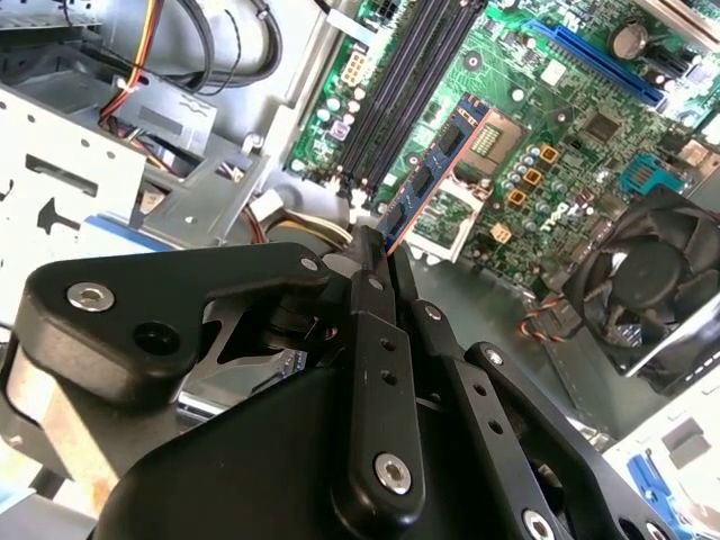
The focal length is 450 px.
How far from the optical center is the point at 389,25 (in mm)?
279

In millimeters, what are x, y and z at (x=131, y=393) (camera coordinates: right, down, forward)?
(-33, 18, 64)

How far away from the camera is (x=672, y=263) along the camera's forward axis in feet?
0.818

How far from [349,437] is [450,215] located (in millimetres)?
300

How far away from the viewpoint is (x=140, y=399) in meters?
0.065

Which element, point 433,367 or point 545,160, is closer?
point 433,367

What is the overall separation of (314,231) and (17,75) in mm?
204

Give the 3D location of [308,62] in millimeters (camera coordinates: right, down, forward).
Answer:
(-34, -143, 306)

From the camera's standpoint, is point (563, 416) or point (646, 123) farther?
point (646, 123)

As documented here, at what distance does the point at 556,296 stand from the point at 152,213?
0.951 ft

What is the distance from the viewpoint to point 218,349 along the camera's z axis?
0.094m

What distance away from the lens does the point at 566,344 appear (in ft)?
1.062

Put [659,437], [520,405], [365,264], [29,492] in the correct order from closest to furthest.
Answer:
[520,405]
[365,264]
[659,437]
[29,492]

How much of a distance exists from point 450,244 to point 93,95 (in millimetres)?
264

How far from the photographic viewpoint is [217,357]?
9.5 centimetres

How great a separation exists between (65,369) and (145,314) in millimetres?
13

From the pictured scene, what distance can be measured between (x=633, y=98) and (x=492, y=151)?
10.0cm

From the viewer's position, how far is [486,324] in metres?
0.312

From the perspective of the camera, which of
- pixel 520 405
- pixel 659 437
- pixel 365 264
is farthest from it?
pixel 659 437

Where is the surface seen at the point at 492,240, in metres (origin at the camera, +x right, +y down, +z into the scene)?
(0.107, -0.023, 0.356)

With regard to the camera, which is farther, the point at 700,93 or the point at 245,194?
the point at 700,93

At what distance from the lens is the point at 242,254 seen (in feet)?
0.325

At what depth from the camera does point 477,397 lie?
0.087 meters
